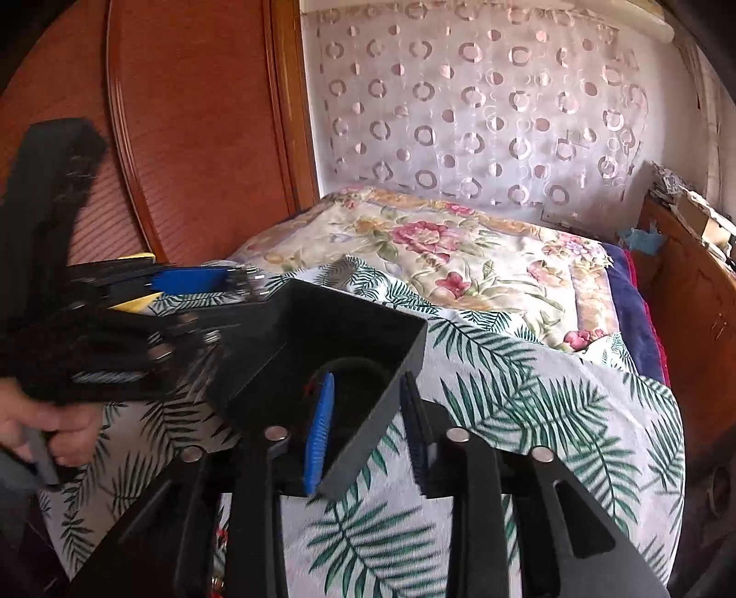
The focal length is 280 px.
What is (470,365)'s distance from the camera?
0.227 m

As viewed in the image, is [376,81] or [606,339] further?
[376,81]

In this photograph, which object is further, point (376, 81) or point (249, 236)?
point (376, 81)

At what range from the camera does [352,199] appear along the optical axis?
4.057 feet

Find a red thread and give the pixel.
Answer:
[310, 387]

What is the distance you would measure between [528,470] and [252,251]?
0.963 meters

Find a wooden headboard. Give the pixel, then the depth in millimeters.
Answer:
[193,129], 678 millimeters

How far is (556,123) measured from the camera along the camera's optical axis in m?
1.143

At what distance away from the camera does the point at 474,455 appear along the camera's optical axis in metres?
0.067

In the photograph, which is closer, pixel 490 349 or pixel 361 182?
pixel 490 349

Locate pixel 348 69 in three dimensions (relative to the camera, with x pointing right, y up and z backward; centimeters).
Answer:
(-12.5, 170.6, -145.9)

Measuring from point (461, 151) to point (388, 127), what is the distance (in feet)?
1.740

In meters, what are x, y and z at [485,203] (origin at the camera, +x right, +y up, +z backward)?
(0.822, 0.737, -1.733)

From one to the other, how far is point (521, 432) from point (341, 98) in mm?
2215

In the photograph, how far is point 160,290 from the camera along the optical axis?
0.150 m

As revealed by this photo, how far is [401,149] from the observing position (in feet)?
5.727

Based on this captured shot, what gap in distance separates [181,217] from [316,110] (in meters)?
1.598

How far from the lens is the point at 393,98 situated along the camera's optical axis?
4.957 feet

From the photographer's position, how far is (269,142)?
1.016 m
